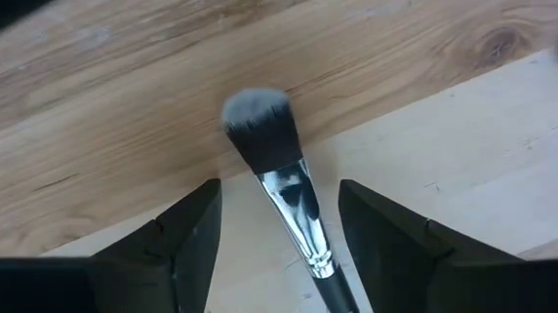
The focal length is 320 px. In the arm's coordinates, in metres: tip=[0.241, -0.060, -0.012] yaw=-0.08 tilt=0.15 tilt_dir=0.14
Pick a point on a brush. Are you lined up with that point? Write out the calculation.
Brush: pixel (276, 171)
Spot straight below the gripper: (283, 195)
Error right in the image ≈ -0.003 m
Error up in the image ≈ 0.011 m
Image right, in the arm's axes = (cos(yaw), sin(yaw)) = (cos(-0.08), sin(-0.08)) = (0.997, -0.080)
Image up, in the arm's axes = (-sin(yaw), cos(yaw)) = (0.080, 0.997)
Move = error right · image right + error up · image up = -0.003 · (0.997, -0.080) + 0.011 · (0.080, 0.997) = (-0.002, 0.011) m
Target = tip + move = (0.241, -0.060) + (-0.002, 0.011) = (0.239, -0.049) m
Length of the move = √((-0.002)² + 0.011²) = 0.011 m
Lined up (within 0.02 m)? 0.011 < 0.02, so yes
